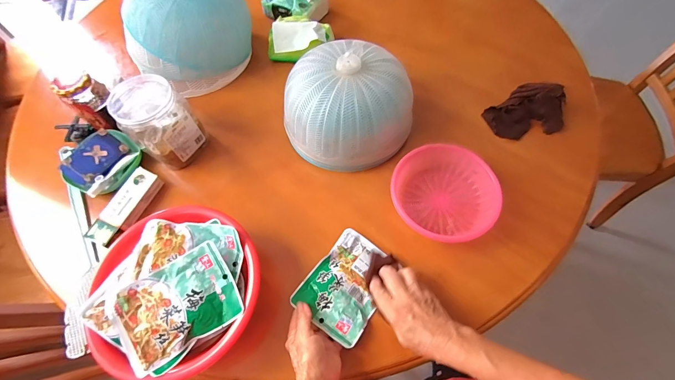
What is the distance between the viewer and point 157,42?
1.959 feet

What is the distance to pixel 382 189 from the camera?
0.558 m

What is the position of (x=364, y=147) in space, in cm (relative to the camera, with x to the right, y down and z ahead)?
(4.6, -7.2, 54.0)

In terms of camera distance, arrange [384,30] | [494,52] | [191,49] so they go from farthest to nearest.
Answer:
1. [384,30]
2. [494,52]
3. [191,49]

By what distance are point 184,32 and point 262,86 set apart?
17.1 cm

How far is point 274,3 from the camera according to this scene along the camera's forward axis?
0.759 m

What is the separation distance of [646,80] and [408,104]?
0.966 metres

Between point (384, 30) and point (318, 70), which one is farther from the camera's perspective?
point (384, 30)

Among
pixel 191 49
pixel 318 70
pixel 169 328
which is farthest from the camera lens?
pixel 191 49

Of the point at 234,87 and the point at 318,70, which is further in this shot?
the point at 234,87

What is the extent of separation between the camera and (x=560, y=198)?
21.97 inches

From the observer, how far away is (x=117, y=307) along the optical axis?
1.349ft

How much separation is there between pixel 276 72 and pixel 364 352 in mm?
580

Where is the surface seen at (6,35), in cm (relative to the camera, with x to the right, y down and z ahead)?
(-146.1, -68.5, 140.4)

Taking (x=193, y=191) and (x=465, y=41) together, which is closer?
(x=193, y=191)

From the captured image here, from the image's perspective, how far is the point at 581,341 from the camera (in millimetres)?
1296

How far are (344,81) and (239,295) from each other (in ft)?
1.172

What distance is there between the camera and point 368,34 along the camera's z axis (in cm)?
77.5

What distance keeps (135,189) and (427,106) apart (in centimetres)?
57.9

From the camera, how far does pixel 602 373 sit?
126.3 centimetres

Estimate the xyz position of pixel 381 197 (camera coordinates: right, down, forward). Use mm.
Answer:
(76, 13, 552)

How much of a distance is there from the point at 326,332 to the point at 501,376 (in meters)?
0.222

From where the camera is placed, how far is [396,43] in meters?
0.761
